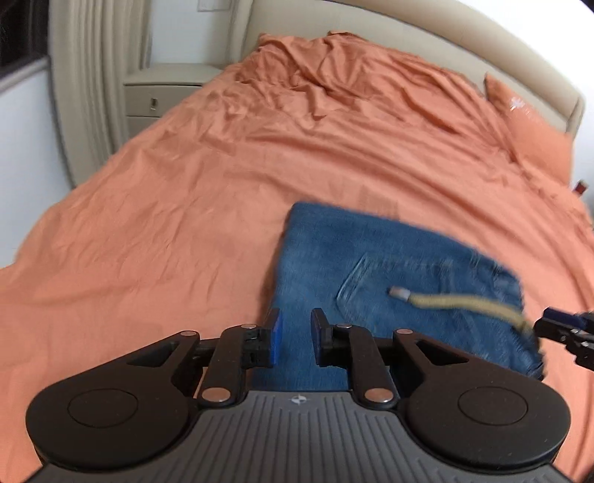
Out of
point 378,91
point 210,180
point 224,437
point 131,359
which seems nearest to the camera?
point 224,437

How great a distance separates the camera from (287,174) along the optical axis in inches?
14.64

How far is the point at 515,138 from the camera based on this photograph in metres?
0.820

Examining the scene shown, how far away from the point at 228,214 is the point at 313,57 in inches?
29.02

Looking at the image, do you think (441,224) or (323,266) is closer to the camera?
(323,266)

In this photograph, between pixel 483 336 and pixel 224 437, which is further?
pixel 483 336

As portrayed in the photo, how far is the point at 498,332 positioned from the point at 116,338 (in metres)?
0.359

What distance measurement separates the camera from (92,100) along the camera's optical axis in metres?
0.709

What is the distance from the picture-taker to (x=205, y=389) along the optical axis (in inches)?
2.40

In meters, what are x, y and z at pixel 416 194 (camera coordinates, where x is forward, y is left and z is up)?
(0.417, -0.199, 0.088)

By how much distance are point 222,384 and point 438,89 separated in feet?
3.265

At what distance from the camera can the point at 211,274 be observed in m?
0.246

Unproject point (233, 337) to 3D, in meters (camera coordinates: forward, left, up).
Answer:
(0.092, 0.022, -0.031)

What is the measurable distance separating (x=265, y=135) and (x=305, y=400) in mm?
433

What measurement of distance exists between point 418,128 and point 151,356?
0.806m

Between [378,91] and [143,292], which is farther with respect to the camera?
[378,91]

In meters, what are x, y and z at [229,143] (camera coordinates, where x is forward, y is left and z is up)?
(0.401, 0.102, 0.163)

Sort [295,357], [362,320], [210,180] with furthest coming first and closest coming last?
[210,180] → [362,320] → [295,357]

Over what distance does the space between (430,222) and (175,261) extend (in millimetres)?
354

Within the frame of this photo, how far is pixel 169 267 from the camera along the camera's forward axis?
0.238 metres

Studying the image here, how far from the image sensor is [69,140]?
70.4cm

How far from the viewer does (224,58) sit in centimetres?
106.5

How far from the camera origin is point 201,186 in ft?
1.047
